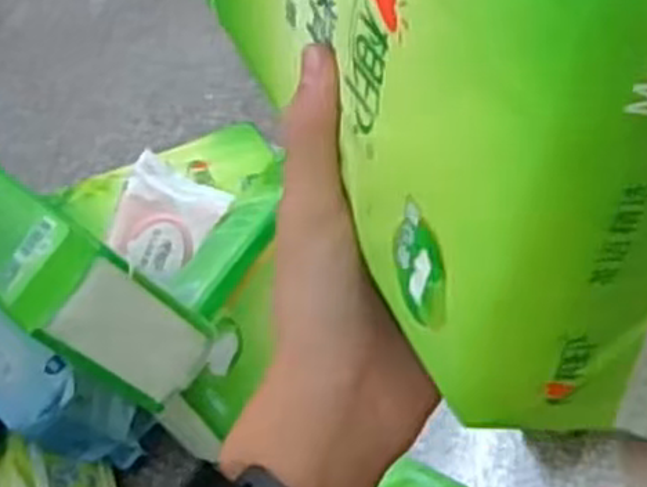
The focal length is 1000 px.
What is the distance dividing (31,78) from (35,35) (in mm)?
112

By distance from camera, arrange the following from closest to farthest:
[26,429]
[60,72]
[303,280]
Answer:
[303,280], [26,429], [60,72]

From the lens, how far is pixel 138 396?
2.764ft

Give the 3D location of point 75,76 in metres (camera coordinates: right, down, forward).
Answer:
(-0.379, -0.256, 1.533)

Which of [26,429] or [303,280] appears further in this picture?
[26,429]

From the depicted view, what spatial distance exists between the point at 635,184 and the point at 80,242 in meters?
0.631

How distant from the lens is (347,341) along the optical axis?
332mm

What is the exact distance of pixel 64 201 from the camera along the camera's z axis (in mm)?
1176

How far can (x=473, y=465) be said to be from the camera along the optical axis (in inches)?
39.29

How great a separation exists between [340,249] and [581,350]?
0.096 metres

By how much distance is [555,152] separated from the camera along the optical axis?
22.5cm

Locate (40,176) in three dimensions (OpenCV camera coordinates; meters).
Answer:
(-0.388, -0.093, 1.386)

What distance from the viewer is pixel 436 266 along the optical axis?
282mm

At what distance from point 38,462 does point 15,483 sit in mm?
26

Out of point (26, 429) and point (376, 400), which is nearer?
point (376, 400)

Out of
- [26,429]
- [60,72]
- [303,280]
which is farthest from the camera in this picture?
[60,72]

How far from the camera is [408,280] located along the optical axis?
0.988 ft

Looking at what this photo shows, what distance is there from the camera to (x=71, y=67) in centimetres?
155.8

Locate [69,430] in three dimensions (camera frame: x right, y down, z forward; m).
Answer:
(-0.223, 0.165, 0.897)

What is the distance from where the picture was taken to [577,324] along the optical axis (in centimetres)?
25.9

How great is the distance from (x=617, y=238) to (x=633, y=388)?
2.56 inches

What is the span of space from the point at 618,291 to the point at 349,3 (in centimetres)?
12.4
